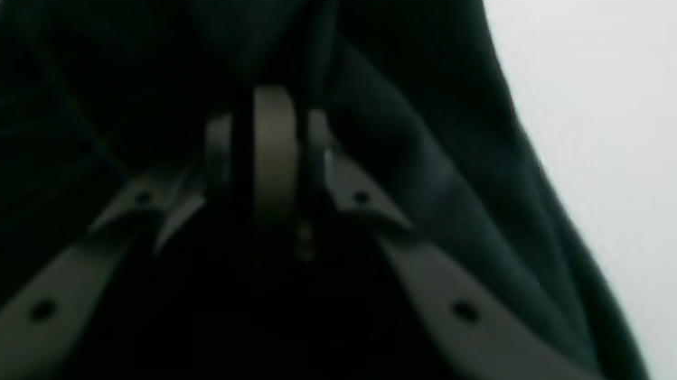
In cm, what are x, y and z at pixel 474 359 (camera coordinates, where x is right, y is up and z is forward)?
(1.5, -1.9, 6.0)

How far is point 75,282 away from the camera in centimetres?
6.3

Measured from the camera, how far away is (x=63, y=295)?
0.061 m

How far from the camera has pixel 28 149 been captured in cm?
12.3

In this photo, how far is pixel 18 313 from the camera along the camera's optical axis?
0.058 meters

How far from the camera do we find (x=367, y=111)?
0.124m

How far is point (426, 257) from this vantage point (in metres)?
0.076

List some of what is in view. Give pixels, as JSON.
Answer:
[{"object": "t-shirt", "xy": [177, 27]}]

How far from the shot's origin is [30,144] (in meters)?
0.123

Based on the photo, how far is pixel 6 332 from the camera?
0.055 m
